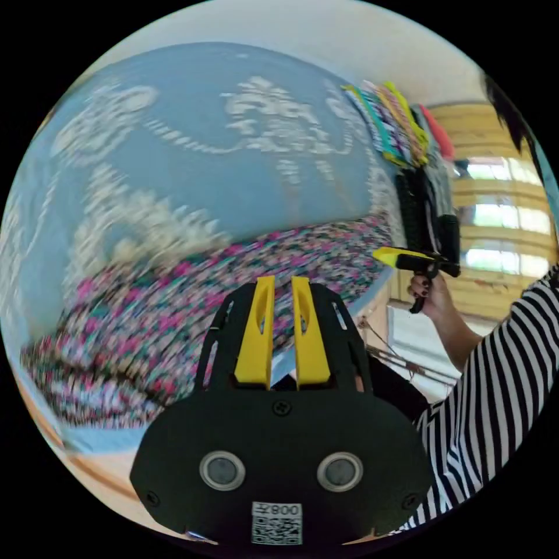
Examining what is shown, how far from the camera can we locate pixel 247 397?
0.162 feet

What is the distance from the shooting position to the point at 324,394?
5.0 centimetres
